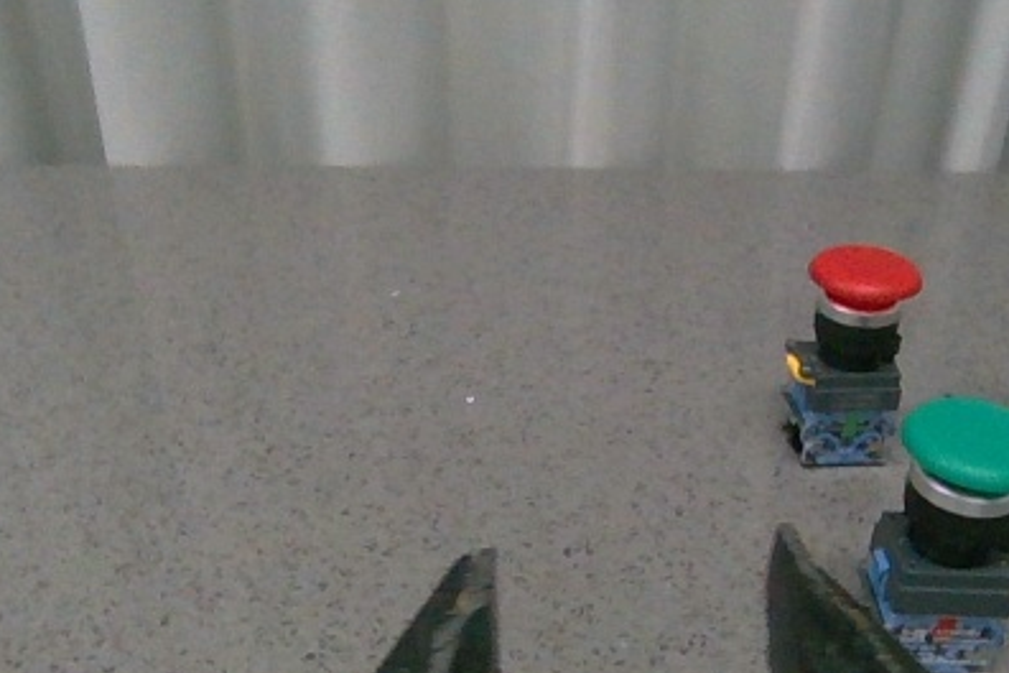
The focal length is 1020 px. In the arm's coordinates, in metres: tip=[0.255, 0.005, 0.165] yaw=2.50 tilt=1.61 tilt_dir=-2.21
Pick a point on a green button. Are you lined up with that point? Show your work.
Green button: pixel (984, 447)
Spot straight below the gripper: below the image
Gap right in the image ≈ 0.107 m
Gap up in the image ≈ 0.130 m
Image right, in the arm's axes = (cos(yaw), sin(yaw)) = (cos(2.50), sin(2.50)) = (-0.801, 0.598)
Image up, in the arm's axes = (-sin(yaw), cos(yaw)) = (-0.598, -0.801)
Move = gap right * image right + gap up * image up = 0.107 * (-0.801, 0.598) + 0.130 * (-0.598, -0.801) = (-0.163, -0.040) m
Goal = tip + move = (0.255, 0.005) + (-0.163, -0.040) = (0.092, -0.035) m
Distance to move = sqrt((-0.163)^2 + (-0.040)^2) = 0.168 m
Lined up (within 0.02 m)? 0.168 >= 0.02, so no
